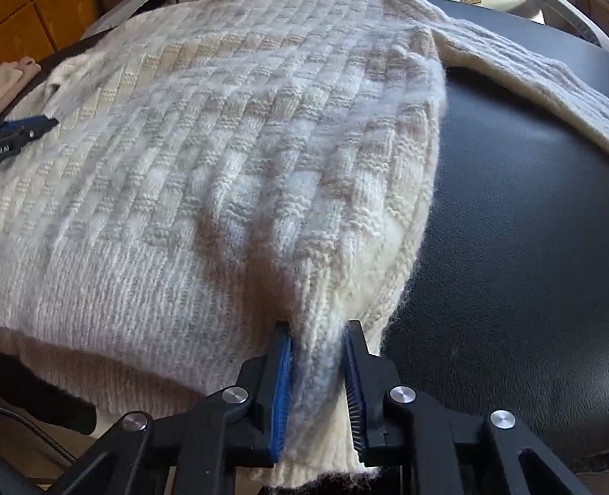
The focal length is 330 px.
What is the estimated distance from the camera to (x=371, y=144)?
165 millimetres

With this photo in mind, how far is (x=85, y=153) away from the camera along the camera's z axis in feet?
0.71

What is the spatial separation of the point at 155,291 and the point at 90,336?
0.05m

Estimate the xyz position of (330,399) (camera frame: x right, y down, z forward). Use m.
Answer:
(0.009, 0.054, 0.109)

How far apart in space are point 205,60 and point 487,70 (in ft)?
0.85

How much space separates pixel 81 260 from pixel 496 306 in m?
0.23

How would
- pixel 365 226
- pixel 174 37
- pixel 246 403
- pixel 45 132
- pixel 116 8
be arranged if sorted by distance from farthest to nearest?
pixel 116 8, pixel 174 37, pixel 45 132, pixel 365 226, pixel 246 403

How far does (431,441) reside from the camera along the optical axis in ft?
0.20

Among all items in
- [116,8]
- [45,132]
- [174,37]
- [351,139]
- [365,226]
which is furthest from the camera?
[116,8]

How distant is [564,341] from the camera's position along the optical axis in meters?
0.12

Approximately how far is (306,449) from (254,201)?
11.4cm

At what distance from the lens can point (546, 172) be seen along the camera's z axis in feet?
0.59

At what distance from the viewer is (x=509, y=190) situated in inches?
6.87

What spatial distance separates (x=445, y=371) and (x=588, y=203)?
16.1 centimetres

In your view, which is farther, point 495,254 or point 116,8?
point 116,8

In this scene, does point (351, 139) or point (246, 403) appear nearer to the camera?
point (246, 403)

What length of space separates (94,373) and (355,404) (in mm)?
139

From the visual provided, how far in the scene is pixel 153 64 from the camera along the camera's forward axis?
0.932 ft

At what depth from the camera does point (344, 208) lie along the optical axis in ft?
0.46

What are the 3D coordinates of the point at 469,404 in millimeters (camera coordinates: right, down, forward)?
(70, 67, 118)

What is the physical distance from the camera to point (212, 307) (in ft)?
0.47

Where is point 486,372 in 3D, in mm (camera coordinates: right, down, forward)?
(80, 56, 124)

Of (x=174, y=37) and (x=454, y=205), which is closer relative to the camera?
(x=454, y=205)
